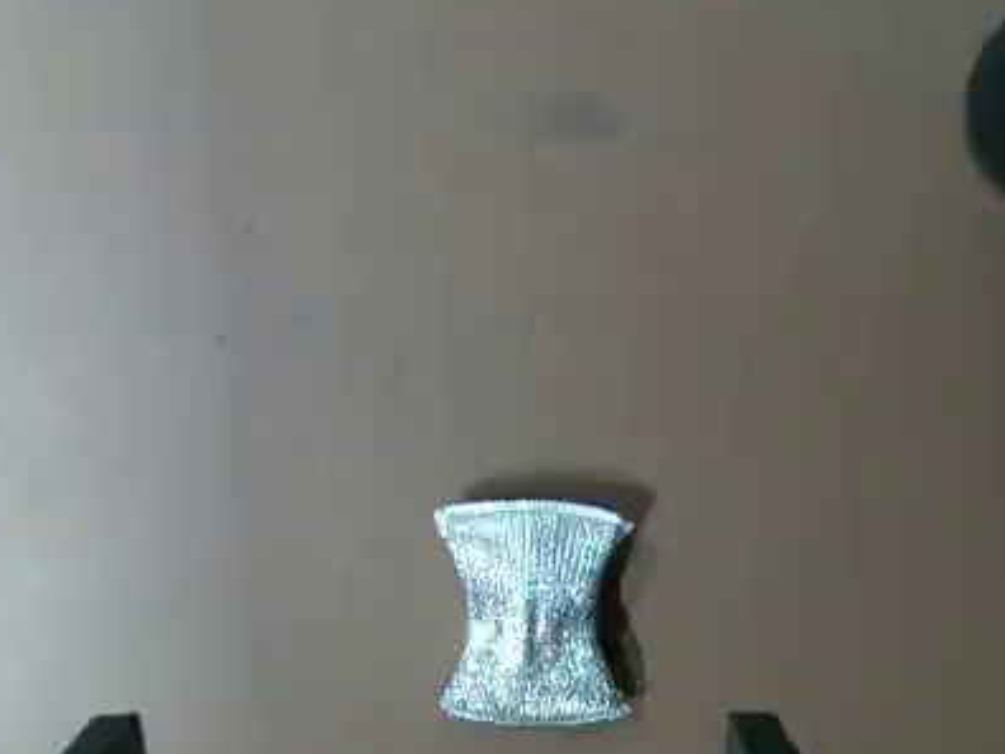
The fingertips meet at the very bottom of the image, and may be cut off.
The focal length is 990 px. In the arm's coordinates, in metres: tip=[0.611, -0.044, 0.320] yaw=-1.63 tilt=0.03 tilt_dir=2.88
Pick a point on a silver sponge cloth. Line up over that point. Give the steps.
Silver sponge cloth: pixel (531, 554)
Where the gripper would land: (486, 399)
Error right in the image ≈ 0.021 m
Error up in the image ≈ -0.073 m
Image right, in the arm's axes = (cos(yaw), sin(yaw)) = (cos(-1.63), sin(-1.63)) = (-0.059, -0.998)
Image up, in the arm's axes = (-sin(yaw), cos(yaw)) = (0.998, -0.059)
Move = error right × image right + error up × image up = 0.021 × (-0.059, -0.998) + (-0.073) × (0.998, -0.059) = (-0.074, -0.017) m
Target = tip + move = (0.611, -0.044) + (-0.074, -0.017) = (0.537, -0.061) m
Distance to move = √((-0.074)² + (-0.017)²) = 0.076 m
Already lined up (within 0.02 m)? 0.076 ≥ 0.02, so no
